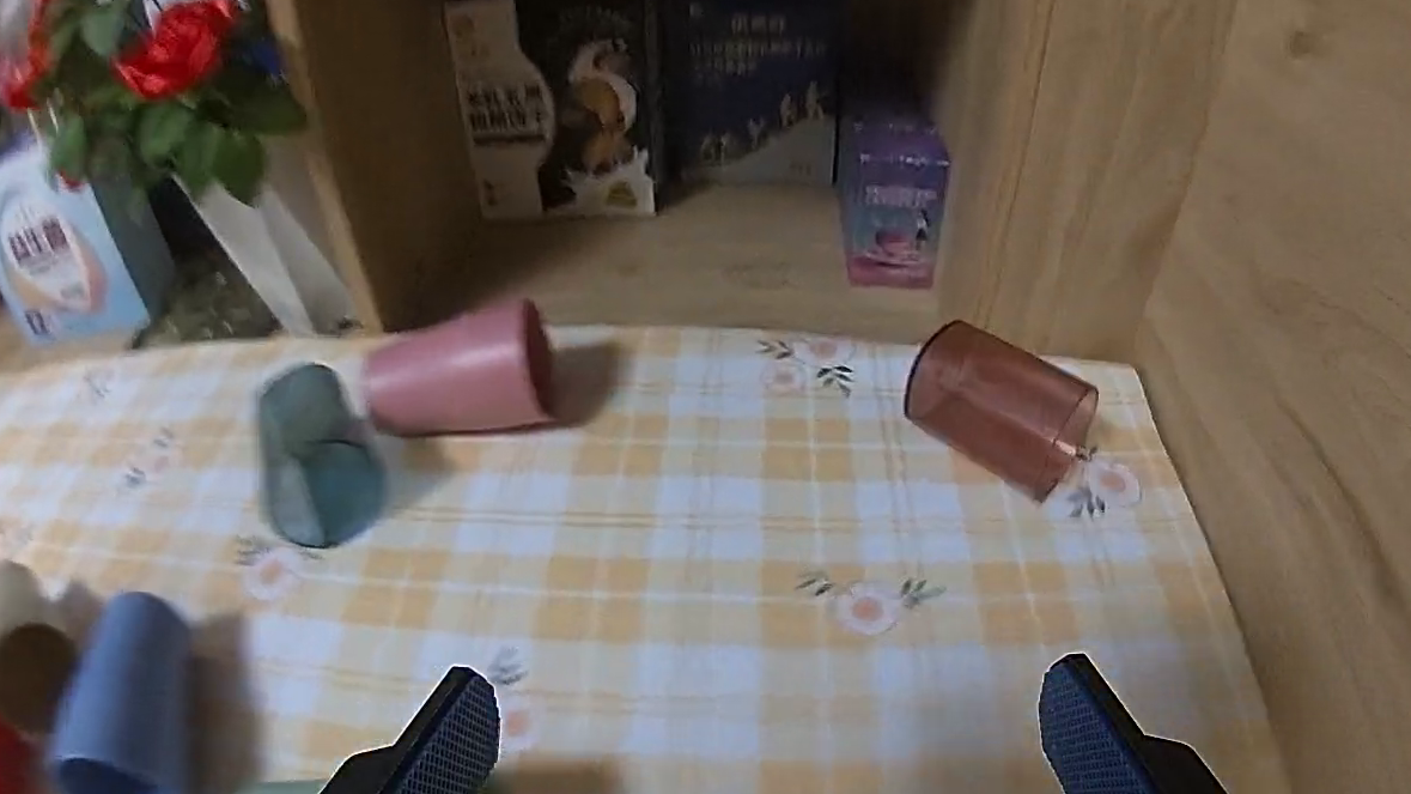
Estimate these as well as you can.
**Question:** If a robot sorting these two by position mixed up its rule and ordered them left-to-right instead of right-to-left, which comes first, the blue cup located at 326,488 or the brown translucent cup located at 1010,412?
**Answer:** the blue cup

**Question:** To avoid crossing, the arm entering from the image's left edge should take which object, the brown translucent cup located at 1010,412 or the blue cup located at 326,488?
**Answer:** the blue cup

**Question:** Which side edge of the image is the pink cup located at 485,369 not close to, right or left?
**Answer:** right

